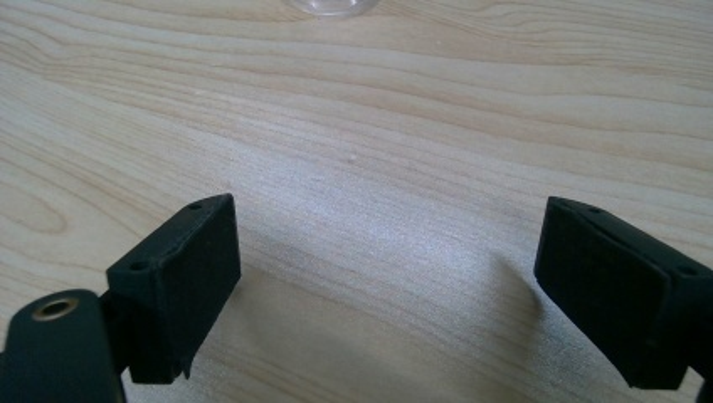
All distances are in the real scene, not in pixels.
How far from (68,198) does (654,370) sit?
0.513 ft

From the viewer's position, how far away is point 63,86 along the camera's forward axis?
0.139 meters

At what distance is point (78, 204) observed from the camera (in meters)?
0.115

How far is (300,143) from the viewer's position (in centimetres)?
12.7

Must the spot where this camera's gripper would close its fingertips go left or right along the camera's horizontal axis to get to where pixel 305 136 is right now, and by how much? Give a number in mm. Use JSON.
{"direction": "left", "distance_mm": 27}

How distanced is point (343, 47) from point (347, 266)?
0.304ft

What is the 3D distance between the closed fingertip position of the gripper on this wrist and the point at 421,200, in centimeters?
1.4

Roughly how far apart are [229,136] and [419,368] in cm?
9.6

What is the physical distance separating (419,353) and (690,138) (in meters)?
0.125

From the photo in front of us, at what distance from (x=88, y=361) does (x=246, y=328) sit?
51 mm

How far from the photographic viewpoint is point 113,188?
0.386 feet

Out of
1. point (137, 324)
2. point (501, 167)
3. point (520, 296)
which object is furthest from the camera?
point (501, 167)

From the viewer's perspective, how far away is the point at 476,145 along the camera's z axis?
0.127 m

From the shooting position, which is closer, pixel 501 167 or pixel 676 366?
pixel 676 366

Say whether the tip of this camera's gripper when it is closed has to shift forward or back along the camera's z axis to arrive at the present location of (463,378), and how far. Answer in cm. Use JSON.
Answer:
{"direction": "back", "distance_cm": 2.0}

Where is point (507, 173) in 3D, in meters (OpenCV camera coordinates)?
(0.050, -0.009, 0.122)

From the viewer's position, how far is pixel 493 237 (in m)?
0.111

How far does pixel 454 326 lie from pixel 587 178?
0.069 meters

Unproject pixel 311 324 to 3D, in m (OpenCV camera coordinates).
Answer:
(-0.012, 0.033, 0.098)

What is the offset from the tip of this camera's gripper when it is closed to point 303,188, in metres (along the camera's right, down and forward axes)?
(-0.026, -0.011, 0.006)

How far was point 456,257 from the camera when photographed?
108mm

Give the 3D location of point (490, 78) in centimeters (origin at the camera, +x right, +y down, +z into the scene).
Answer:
(5.2, -4.8, 14.2)

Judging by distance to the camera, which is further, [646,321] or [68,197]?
[68,197]

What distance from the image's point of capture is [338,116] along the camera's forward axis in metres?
0.133

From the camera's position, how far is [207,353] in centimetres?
9.5

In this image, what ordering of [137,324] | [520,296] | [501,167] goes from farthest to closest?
[501,167] > [520,296] > [137,324]

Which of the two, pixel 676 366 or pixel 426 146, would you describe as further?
pixel 426 146
